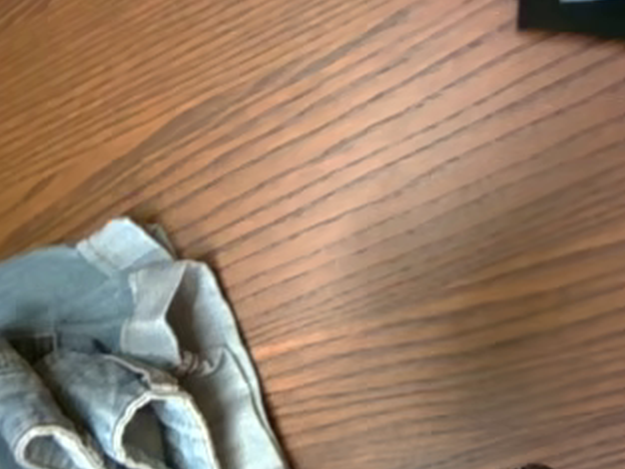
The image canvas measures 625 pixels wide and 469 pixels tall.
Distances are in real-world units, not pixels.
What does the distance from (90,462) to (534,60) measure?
0.253 m

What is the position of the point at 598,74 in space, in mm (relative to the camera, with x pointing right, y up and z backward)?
(113, 64, -278)

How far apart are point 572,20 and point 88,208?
23.3cm

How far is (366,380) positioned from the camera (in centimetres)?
30.3

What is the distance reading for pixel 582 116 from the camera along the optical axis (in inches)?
11.01

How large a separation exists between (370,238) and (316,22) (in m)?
0.100

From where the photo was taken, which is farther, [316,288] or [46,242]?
[46,242]

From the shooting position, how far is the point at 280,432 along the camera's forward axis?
1.027 feet

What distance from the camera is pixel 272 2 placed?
0.982 ft

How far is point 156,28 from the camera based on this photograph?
0.310 metres

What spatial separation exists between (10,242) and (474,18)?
25.3cm

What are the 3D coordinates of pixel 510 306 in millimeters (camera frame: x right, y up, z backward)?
(84, -31, -290)

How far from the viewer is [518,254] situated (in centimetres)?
28.8

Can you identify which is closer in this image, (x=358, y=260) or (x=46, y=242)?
(x=358, y=260)

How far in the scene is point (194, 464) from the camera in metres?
0.285

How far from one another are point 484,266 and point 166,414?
0.155 m

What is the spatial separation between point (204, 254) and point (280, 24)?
0.370 feet

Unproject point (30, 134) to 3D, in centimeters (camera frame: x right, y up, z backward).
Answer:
(-14.8, 5.2, -32.6)

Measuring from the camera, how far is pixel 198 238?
314mm

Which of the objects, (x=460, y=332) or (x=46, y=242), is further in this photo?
(x=46, y=242)

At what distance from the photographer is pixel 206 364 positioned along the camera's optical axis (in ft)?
1.027
